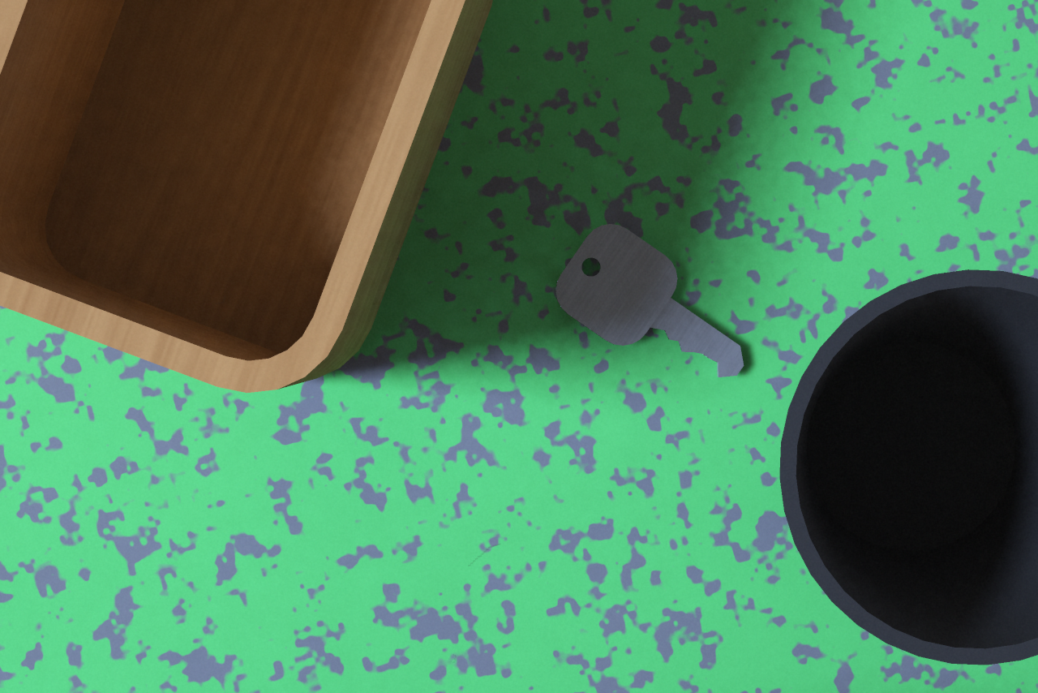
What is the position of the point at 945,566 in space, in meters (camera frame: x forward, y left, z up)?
(0.500, -0.088, -0.045)

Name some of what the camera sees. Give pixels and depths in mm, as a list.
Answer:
- key [636,298]: 515 mm

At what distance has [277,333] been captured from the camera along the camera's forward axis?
0.516 metres

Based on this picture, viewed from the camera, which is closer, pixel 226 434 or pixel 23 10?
pixel 23 10

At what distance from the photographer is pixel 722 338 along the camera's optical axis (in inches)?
20.30

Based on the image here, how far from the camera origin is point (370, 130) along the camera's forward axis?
1.690 feet

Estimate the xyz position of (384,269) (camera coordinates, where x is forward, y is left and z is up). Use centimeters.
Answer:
(48.9, 2.7, 1.6)

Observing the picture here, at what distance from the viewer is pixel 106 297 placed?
1.578ft

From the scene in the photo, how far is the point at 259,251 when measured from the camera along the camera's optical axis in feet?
1.691

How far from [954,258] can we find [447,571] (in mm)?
127

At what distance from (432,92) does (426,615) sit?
13.2 centimetres

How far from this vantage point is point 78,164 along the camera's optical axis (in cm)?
51.5

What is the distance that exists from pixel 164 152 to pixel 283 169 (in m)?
0.026

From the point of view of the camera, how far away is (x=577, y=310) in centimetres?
51.5

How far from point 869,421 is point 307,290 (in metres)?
0.122

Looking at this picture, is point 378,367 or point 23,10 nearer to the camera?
point 23,10

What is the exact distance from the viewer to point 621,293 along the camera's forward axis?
51.5 centimetres

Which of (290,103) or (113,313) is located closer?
(113,313)
